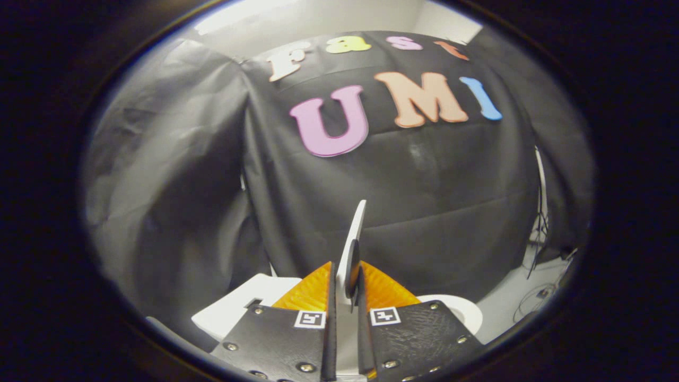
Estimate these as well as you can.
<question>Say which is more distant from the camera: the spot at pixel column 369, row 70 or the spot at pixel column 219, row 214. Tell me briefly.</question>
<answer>The spot at pixel column 369, row 70 lies farther out.</answer>
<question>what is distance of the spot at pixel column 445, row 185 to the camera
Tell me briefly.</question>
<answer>Estimated at 56.4 centimeters.</answer>
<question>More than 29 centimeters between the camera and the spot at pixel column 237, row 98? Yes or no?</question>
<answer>yes</answer>
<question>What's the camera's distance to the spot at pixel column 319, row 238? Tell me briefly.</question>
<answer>65.0 centimeters, roughly.</answer>
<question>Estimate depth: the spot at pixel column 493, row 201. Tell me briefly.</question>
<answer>Its depth is about 52.1 centimeters.</answer>
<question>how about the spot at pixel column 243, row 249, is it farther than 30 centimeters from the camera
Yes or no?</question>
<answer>yes</answer>
